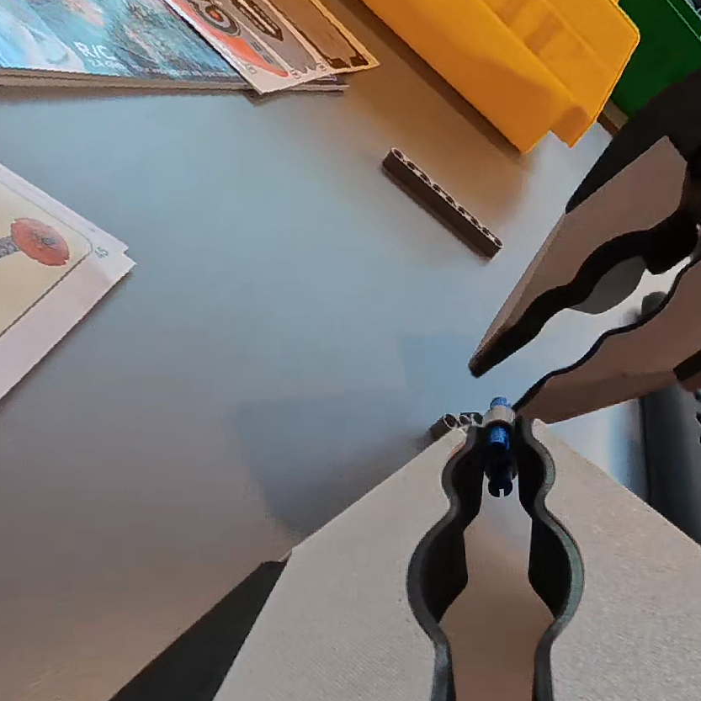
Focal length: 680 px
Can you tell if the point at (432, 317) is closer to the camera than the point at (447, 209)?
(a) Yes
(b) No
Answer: (a)
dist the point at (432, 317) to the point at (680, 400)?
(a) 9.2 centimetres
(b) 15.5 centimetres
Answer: (b)
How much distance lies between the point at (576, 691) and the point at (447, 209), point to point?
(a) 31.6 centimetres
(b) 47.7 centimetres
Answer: (a)
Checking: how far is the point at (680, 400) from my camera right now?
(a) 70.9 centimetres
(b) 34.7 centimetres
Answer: (b)
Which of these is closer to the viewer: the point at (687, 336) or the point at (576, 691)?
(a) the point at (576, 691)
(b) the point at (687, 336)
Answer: (a)
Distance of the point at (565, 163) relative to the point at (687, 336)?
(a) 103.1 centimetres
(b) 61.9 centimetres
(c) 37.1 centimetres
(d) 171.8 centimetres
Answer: (c)
